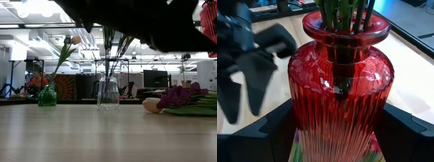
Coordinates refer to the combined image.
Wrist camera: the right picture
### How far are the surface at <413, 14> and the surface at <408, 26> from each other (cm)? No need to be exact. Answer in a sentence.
The real-world distance between the surface at <413, 14> and the surface at <408, 26> is approximately 51 cm.

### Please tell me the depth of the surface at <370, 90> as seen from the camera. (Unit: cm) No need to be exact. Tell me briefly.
The surface at <370, 90> is at a depth of 6 cm.

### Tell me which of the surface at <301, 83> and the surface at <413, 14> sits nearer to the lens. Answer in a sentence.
For the surface at <301, 83> versus the surface at <413, 14>, closer to the camera is the surface at <301, 83>.

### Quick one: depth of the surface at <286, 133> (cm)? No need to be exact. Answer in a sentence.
The camera is separated from the surface at <286, 133> by 8 cm.

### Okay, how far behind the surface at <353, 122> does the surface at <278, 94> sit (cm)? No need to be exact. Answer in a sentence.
From the viewpoint, the surface at <278, 94> is farther than the surface at <353, 122> by approximately 29 cm.

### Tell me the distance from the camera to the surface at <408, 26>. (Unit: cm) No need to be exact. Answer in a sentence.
From the viewpoint of this photo, the surface at <408, 26> is 232 cm away.

